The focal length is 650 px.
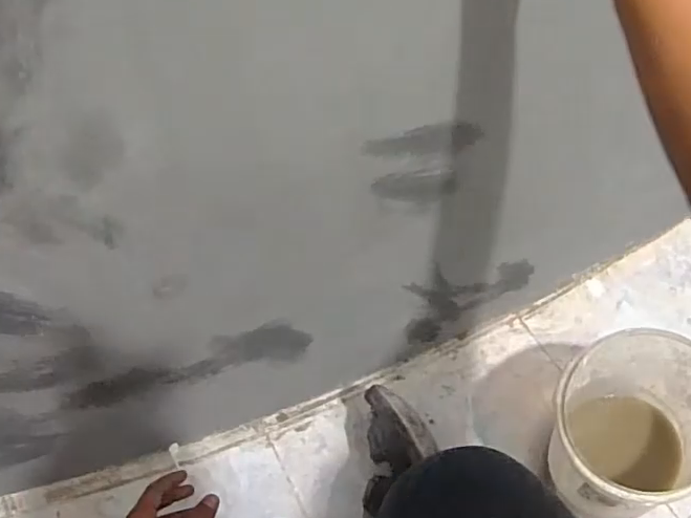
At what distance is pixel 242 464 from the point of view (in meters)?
0.816

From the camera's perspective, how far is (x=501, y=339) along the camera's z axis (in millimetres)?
895

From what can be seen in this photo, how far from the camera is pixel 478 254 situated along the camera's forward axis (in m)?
0.775

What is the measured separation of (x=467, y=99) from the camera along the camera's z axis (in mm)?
573

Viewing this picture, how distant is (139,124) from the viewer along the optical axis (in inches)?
18.09

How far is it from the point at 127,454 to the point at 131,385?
16.4 cm

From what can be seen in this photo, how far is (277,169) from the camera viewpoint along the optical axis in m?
0.543

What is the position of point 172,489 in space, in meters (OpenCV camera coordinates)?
(-0.184, 0.258, 0.653)

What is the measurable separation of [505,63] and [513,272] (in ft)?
1.168

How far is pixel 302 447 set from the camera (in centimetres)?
82.8

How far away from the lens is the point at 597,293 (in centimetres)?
93.2

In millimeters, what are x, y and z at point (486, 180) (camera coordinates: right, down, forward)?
(151, -81, 673)

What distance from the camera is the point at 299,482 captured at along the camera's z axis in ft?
2.610

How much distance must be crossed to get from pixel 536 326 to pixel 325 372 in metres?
0.310

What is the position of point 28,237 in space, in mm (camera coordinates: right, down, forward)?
(-262, -7, 491)
